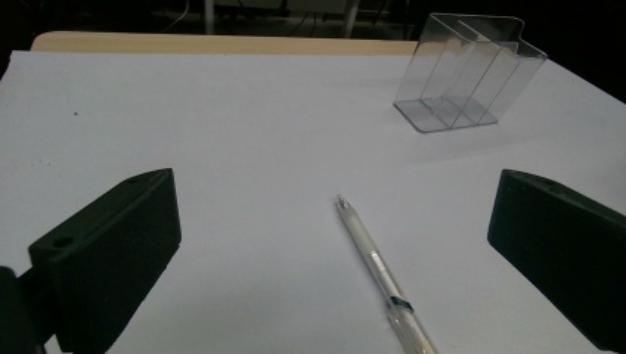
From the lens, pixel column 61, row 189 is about two hundred fifteen millimetres away.
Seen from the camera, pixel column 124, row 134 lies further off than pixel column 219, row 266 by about sixty-six millimetres.
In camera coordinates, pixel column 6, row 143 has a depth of two hundred thirty-four millimetres.
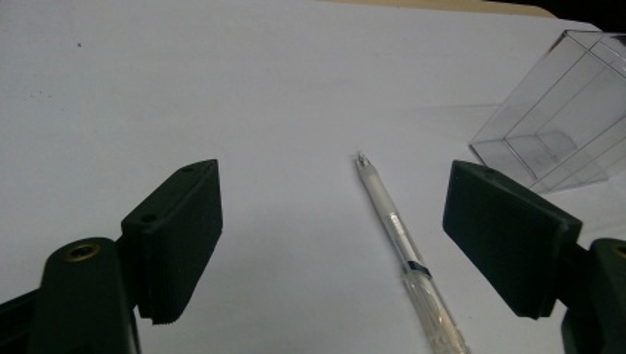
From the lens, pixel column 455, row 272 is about one hundred ninety-five millimetres away.
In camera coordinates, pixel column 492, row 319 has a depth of one hundred eighty-one millimetres.
